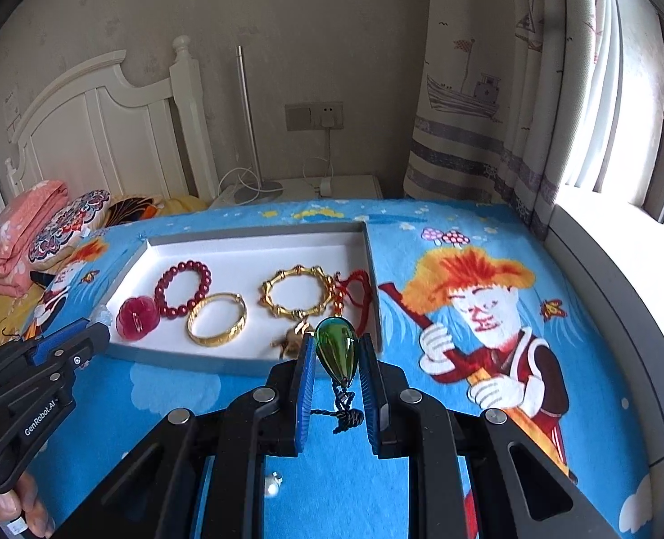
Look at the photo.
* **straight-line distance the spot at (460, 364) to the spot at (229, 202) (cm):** 77.0
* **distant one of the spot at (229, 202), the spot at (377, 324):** spot at (229, 202)
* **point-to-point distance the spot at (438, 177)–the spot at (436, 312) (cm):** 39.7
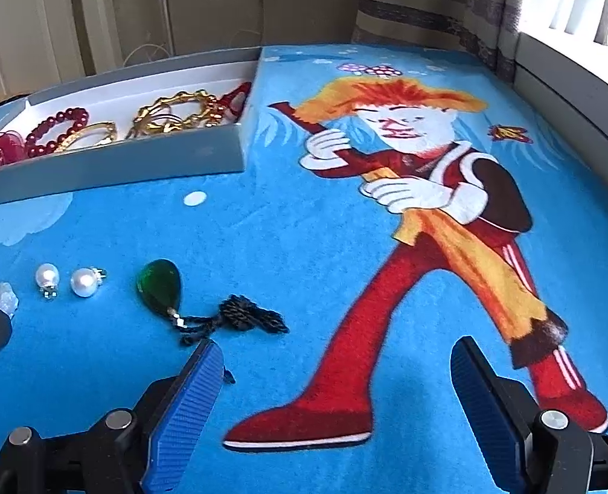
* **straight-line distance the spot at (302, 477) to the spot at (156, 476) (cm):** 5.9
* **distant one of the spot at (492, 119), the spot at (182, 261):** spot at (492, 119)
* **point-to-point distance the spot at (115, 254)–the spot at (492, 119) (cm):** 29.4
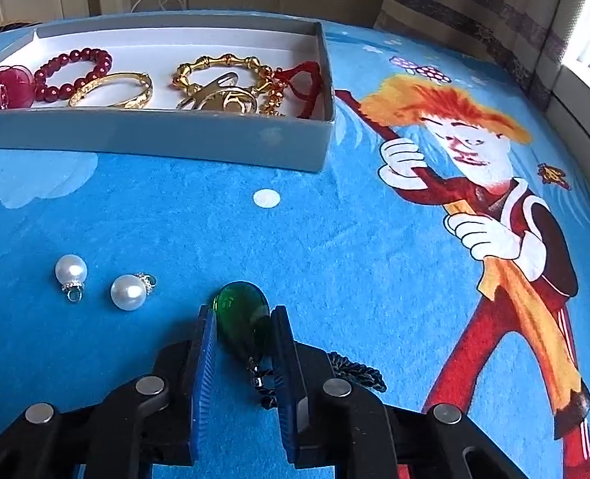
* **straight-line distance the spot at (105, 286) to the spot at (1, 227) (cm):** 7.7
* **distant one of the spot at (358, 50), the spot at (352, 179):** spot at (358, 50)
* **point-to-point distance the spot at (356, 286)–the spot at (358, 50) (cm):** 26.1
